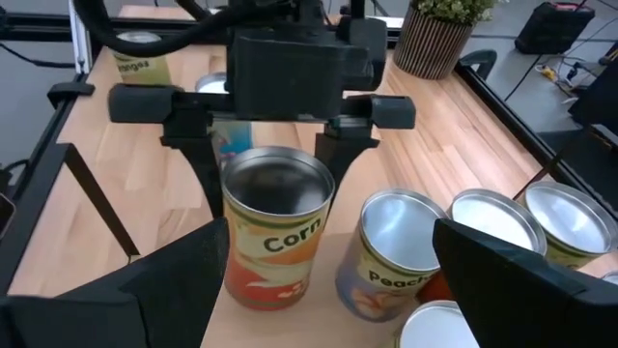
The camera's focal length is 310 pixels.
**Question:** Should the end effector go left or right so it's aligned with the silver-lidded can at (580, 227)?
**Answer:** Right.

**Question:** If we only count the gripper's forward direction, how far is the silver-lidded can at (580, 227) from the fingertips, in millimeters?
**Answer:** 113 millimeters.

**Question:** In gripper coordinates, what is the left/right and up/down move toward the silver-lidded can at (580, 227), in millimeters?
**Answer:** Right: 198 millimeters and down: 64 millimeters.

